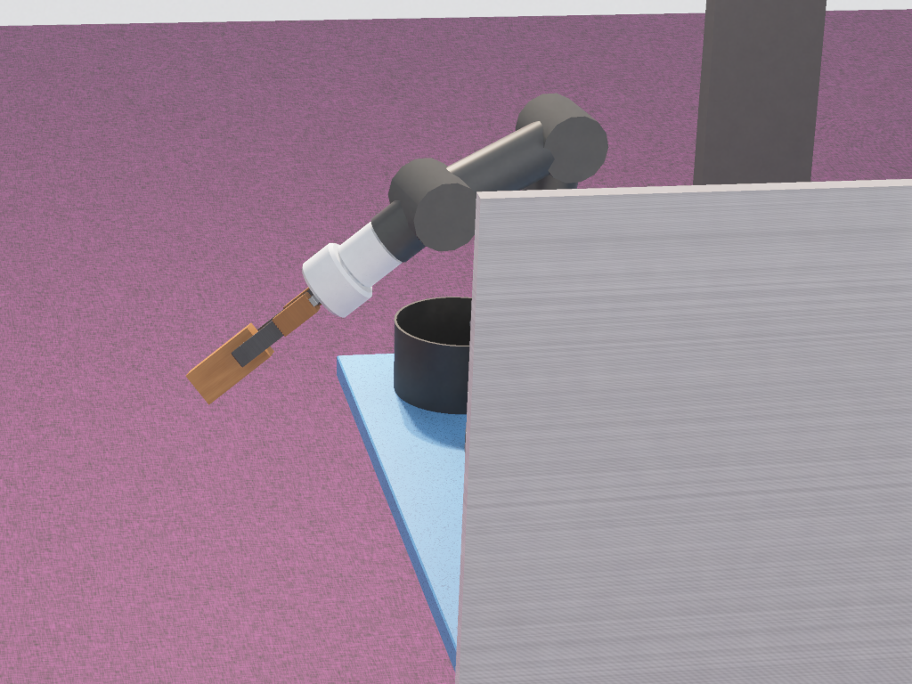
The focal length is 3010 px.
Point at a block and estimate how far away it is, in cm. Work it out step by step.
Location: (224, 367)
Edge pixels: (218, 349), (241, 378)
Apparent size = √((241 - 218)² + (378 - 349)²) = 37 px
Physical size ≈ 4.4 cm
Depth = focal length × physical size / apparent size = 3010 × 4.4 / 37 = 357.9 cm
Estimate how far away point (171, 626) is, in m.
5.051
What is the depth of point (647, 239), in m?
3.034
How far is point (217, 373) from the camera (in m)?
3.532
